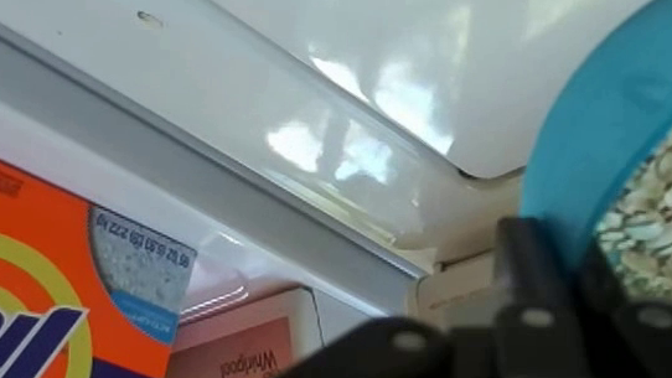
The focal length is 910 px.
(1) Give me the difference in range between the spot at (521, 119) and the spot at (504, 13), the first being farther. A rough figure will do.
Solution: 5 cm.
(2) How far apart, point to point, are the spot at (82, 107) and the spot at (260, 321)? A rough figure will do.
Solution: 19 cm.
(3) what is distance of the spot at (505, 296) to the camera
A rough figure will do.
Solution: 15 cm.
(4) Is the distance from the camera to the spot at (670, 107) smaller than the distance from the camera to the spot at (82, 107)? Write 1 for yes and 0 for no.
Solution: 1
